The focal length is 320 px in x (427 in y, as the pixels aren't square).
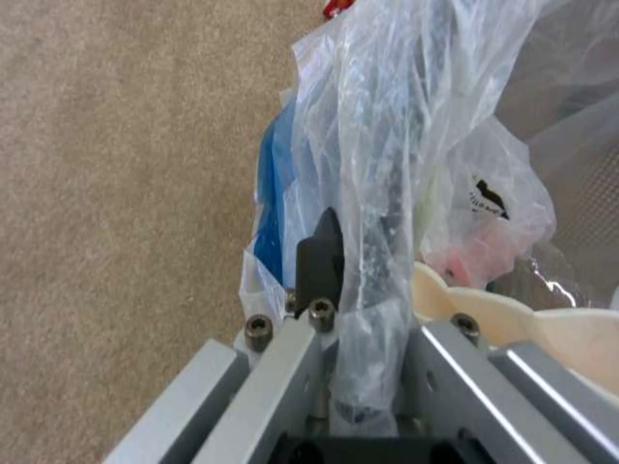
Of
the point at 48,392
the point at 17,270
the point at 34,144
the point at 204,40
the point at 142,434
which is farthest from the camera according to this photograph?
the point at 204,40

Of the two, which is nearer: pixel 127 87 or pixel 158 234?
pixel 158 234

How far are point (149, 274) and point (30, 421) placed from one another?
134 mm

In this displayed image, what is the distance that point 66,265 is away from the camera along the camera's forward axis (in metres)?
0.32

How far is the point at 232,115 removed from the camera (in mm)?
398

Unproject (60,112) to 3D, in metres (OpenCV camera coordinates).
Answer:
(-0.294, -0.109, 0.369)

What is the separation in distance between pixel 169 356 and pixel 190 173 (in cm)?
15.6

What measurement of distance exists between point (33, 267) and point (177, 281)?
0.467 ft

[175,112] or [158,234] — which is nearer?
[158,234]

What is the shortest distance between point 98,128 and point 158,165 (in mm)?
82

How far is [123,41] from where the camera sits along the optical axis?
0.41 metres

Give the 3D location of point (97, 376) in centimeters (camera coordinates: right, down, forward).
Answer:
(-20.0, 10.0, 29.5)

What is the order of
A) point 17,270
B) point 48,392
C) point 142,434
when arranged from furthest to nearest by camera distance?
point 17,270
point 48,392
point 142,434

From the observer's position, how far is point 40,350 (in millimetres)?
294

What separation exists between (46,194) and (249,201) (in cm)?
21.9

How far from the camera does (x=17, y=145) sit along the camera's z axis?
0.35 metres

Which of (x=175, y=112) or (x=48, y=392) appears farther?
(x=175, y=112)

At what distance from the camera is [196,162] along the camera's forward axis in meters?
0.37

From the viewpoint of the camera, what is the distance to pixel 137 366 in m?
0.30

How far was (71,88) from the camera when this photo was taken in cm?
38.1

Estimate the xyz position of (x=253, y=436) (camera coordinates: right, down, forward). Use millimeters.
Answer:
(-11, 29, 60)

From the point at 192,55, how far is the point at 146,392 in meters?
0.32

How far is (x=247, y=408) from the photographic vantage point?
6.6cm
